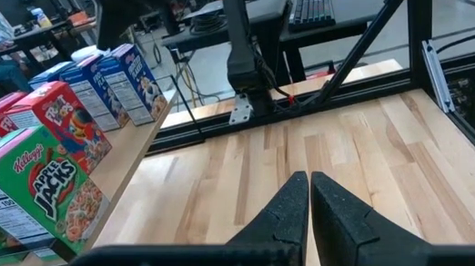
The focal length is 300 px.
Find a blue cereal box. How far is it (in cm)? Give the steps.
Pixel: (82, 75)
Edges: (79, 63), (108, 130)
Apparent size = sqrt((108 - 79)^2 + (130 - 63)^2) = 73 px
True size ≈ 12.3 cm
Distance from the camera = focal length * true size / apparent size = 300 * 12.3 / 73 = 50.5 cm
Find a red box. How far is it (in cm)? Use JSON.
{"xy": [49, 107], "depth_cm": 38.4}
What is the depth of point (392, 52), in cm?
284.6
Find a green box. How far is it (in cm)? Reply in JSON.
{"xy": [47, 202], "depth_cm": 27.8}
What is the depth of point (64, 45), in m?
3.787
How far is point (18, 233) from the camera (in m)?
0.276
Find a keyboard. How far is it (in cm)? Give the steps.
Pixel: (312, 12)
Edges: (290, 14), (332, 7)
Apparent size = sqrt((332 - 290)^2 + (14 - 7)^2) = 43 px
True size ≈ 15.1 cm
Distance from the camera = focal length * true size / apparent size = 300 * 15.1 / 43 = 105.3 cm
